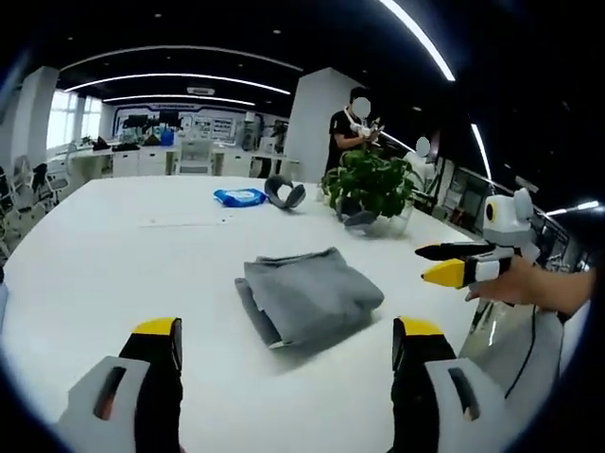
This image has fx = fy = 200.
the spot at pixel (129,205) ↔ the spot at pixel (145,139) distance (millimetres):
3250
the spot at pixel (129,205) depth (from camera) (millimetres):
475
nearer the camera, the spot at pixel (266,236) or the spot at pixel (388,227):
spot at pixel (266,236)
the spot at pixel (242,192) depth from viewpoint (millimetres):
736
